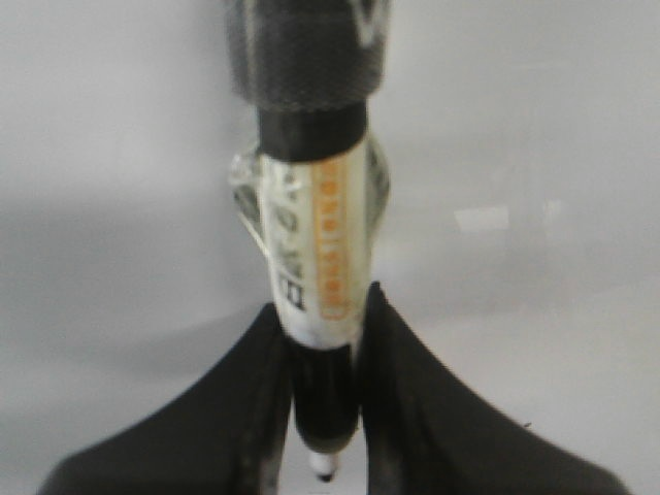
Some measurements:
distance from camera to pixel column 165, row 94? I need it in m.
0.107
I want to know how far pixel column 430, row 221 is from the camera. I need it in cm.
13.1
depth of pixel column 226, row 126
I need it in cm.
11.1
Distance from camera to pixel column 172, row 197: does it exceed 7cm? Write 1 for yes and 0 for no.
1
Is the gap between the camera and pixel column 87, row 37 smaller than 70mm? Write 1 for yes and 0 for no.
0
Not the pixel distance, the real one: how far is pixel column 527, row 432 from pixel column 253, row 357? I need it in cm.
4.4
